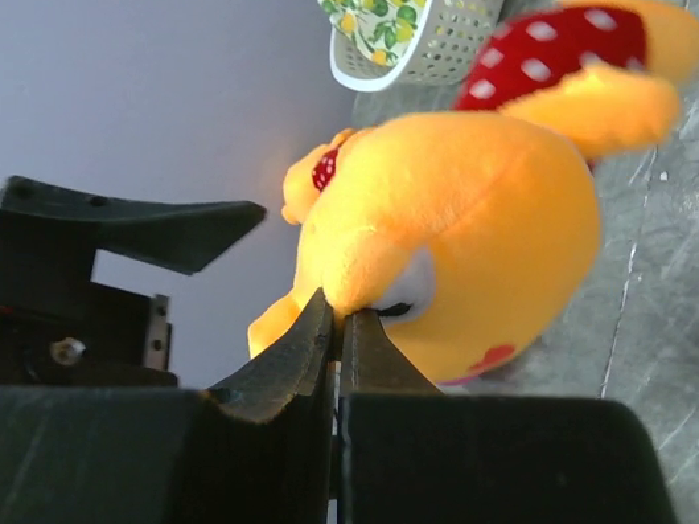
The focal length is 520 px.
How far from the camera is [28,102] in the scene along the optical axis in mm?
635

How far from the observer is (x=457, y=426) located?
3.3 cm

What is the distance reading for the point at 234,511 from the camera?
0.045 meters

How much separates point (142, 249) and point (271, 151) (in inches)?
20.03

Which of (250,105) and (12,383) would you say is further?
(250,105)

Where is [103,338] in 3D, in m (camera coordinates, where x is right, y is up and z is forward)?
(-0.125, -0.038, 0.267)

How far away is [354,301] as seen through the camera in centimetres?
12.5

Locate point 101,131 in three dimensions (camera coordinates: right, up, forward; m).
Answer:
(-0.322, 0.169, 0.670)

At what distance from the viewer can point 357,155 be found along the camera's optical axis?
15.6 centimetres

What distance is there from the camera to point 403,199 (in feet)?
0.462

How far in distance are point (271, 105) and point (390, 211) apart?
650 millimetres

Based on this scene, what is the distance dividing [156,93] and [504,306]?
2.153 feet

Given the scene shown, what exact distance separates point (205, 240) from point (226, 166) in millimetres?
493

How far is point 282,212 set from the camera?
29.44 inches

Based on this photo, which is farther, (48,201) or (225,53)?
(225,53)

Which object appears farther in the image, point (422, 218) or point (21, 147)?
point (21, 147)

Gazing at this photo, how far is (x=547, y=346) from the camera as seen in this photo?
37.2 cm
